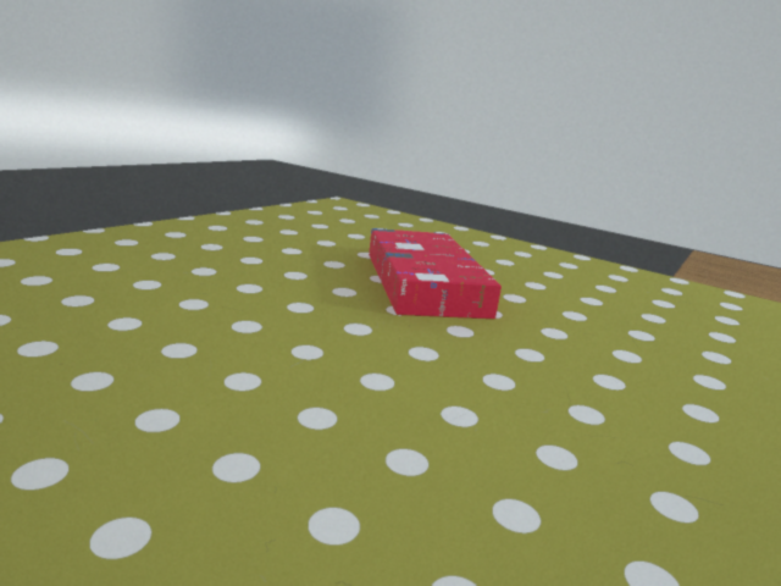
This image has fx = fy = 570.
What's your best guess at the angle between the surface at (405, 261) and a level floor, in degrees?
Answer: 0 degrees
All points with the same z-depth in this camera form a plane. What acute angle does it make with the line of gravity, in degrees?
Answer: 19 degrees
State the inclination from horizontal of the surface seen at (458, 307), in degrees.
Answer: 90 degrees
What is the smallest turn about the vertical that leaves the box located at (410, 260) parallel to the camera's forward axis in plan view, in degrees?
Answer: 12 degrees
